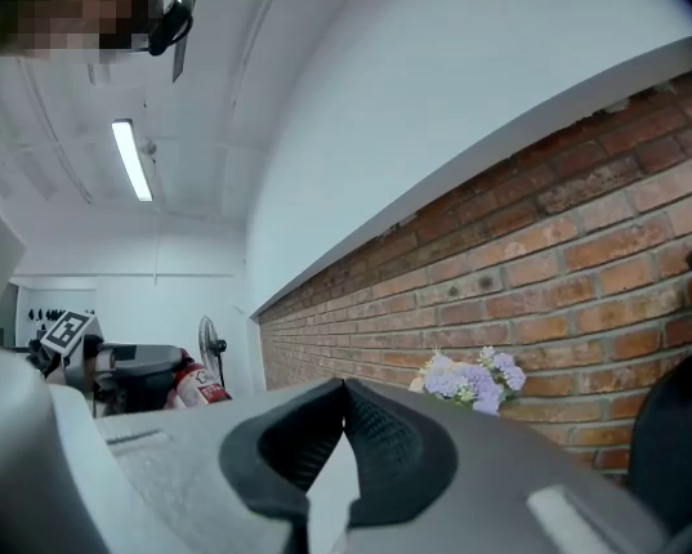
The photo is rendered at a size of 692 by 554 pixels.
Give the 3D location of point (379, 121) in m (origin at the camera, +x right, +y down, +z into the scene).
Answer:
(0.098, -0.455, 0.477)

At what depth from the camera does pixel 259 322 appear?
2.838 metres

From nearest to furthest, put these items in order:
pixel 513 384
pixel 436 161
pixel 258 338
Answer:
1. pixel 513 384
2. pixel 436 161
3. pixel 258 338

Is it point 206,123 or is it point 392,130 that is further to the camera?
point 206,123

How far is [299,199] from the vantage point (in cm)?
97.6

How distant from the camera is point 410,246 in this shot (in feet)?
1.882

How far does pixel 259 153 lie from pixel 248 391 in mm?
3325

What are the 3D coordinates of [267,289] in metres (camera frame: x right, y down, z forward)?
(-0.670, 0.103, 1.576)

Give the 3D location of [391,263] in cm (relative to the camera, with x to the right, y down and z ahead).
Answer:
(15.2, -4.6, 64.2)

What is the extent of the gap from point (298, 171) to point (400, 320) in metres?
0.968

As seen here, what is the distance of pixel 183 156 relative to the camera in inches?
67.48

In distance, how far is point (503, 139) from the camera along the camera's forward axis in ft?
0.832

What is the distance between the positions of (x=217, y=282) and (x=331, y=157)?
2.963 m

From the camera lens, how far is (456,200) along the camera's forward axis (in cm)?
44.5

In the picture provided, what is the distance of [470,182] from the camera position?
409 mm

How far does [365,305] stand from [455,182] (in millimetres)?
522

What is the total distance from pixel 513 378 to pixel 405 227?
0.487 meters

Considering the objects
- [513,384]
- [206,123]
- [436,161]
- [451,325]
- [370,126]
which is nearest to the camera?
[513,384]

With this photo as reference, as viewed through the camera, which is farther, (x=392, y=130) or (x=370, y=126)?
(x=370, y=126)

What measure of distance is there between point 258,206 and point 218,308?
1711 mm

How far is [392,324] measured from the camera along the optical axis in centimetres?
62.9

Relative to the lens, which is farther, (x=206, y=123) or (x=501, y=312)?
(x=206, y=123)

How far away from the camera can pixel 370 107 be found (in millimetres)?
508
